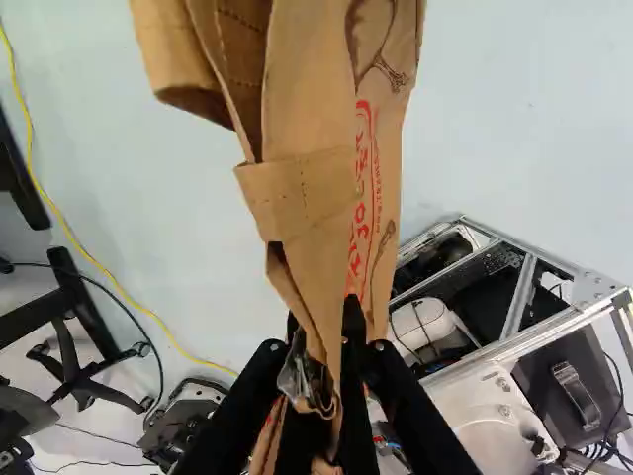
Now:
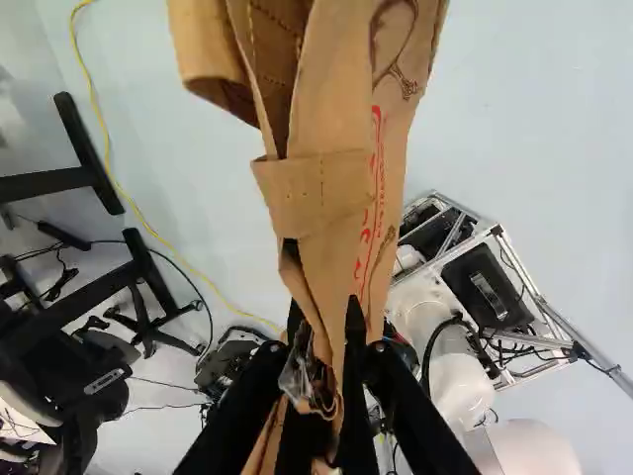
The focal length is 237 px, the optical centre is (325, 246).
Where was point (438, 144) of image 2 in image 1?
[465, 153]
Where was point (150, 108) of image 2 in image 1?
[83, 91]
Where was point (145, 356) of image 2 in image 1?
[79, 409]
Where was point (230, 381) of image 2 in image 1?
[181, 450]
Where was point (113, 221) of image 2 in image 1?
[36, 238]
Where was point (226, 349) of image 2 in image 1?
[176, 411]
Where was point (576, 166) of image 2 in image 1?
out of view
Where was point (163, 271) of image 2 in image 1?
[100, 304]
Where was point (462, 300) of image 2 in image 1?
[532, 404]
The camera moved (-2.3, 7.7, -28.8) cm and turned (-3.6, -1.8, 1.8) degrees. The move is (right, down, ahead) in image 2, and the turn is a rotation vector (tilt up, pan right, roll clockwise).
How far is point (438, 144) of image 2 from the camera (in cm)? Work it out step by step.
In image 1: (465, 153)
Lens distortion: small
With the camera's turn undone = (465, 153) rotated by (3.6, 1.8, -1.8) degrees = (476, 129)
Shift in x = 476 - 438 = 38 px
Pixels from centre = 476 - 325 = 151 px
Depth = (focal length × move right - pixels from centre × move ahead) / shift = (237 × (-2.3) - 151 × (-28.8)) / 38 = (-545.1 - (-4348.8)) / 38 = 3803.7 / 38 = 100.1 cm
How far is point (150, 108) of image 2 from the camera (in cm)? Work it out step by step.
In image 1: (83, 91)
Lens distortion: too large to triangulate
Estimated depth ≈ 103.6 cm
